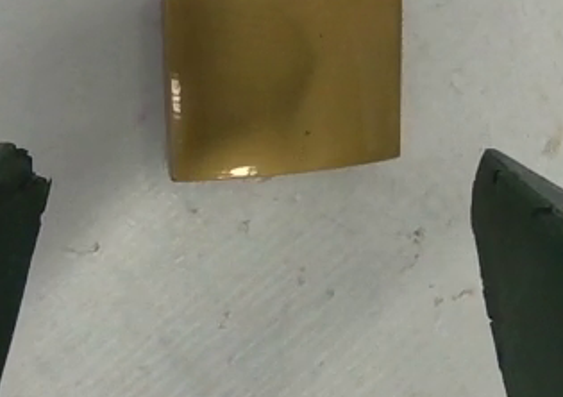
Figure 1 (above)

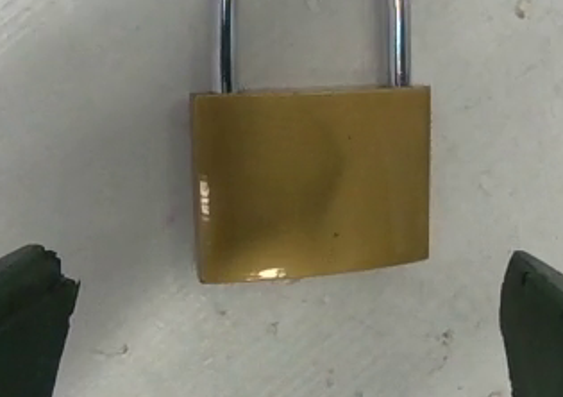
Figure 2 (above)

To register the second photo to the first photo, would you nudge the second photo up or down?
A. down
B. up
B. up

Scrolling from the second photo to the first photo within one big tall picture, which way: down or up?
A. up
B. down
B. down

